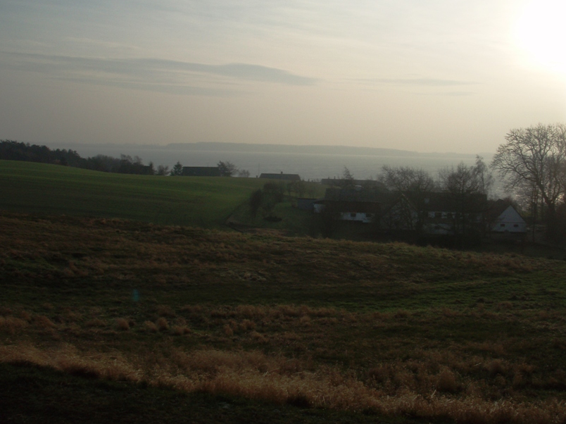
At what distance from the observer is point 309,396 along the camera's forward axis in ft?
22.4

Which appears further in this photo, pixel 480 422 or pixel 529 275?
pixel 529 275

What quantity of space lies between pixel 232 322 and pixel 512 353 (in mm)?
8272

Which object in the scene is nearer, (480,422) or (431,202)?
(480,422)

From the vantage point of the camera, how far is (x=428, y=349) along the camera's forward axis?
12.5 metres

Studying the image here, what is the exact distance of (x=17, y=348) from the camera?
980 cm

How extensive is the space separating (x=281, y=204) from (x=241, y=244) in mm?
29885

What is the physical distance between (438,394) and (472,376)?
6.64 feet

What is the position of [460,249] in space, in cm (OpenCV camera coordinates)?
(1585, 338, 4151)

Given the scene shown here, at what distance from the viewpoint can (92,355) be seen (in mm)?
10214

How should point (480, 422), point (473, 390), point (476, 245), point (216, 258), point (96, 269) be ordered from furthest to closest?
1. point (476, 245)
2. point (216, 258)
3. point (96, 269)
4. point (473, 390)
5. point (480, 422)

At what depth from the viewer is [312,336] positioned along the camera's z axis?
45.9ft

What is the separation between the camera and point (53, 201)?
1914 inches

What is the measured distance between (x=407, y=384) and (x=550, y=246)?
42628mm

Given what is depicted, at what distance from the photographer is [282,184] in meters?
79.8

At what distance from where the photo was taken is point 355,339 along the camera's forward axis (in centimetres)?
1366

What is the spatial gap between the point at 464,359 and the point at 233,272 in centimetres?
1348

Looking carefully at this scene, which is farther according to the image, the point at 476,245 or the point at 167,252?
the point at 476,245

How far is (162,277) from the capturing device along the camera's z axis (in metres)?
21.4

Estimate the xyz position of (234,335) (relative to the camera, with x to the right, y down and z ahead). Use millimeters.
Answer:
(-1469, 3721, 14219)

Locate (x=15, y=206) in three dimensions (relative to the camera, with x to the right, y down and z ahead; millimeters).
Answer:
(-24800, -560, 44143)

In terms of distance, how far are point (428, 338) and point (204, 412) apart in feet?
31.0

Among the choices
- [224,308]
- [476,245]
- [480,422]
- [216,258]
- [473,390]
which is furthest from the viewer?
[476,245]
